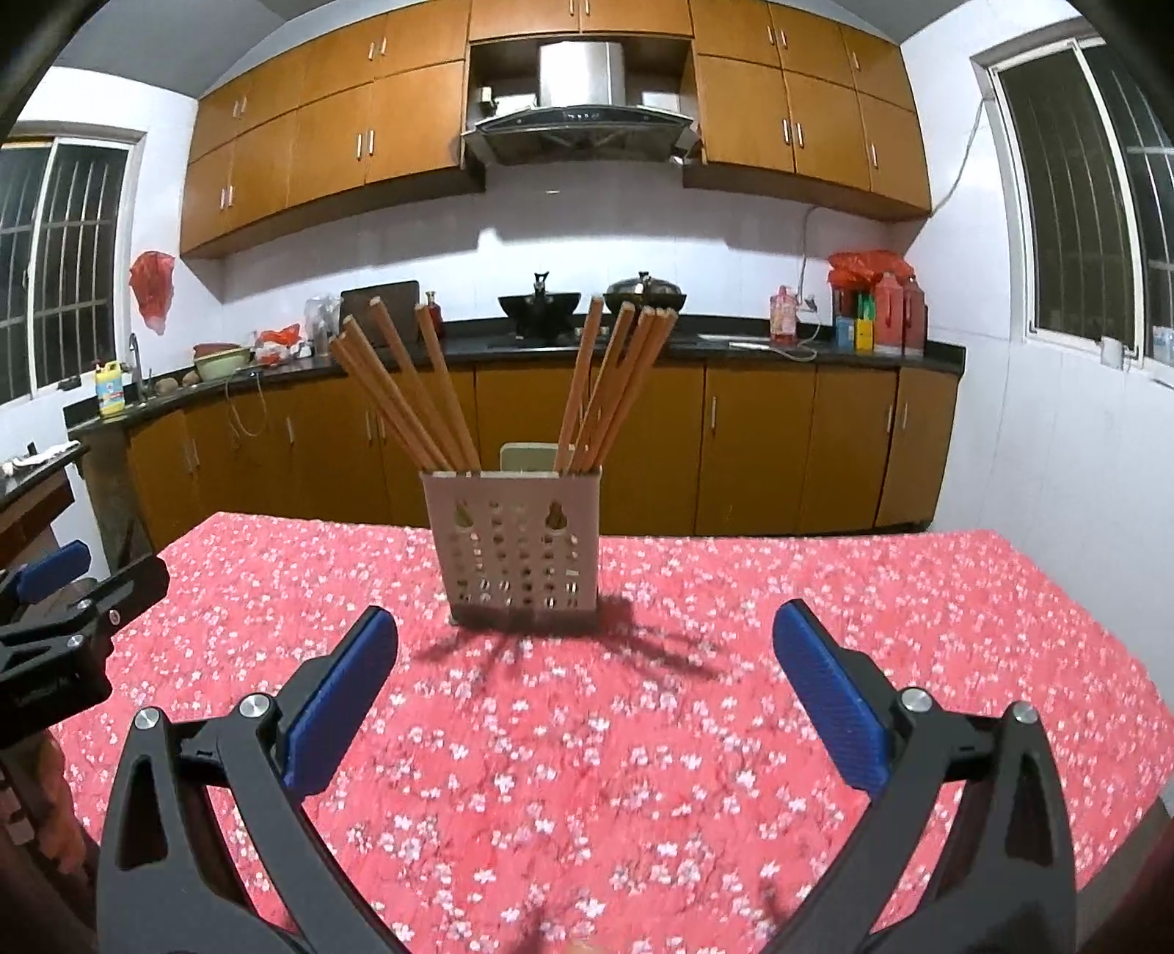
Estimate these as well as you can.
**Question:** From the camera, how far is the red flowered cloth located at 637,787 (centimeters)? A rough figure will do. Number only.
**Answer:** 22

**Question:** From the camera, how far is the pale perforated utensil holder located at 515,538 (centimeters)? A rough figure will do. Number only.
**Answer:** 33

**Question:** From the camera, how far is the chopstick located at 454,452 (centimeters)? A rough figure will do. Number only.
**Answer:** 31

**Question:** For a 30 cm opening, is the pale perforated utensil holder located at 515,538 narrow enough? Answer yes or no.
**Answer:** yes

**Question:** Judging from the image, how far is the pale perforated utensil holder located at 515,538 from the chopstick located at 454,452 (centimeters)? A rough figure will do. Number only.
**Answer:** 8

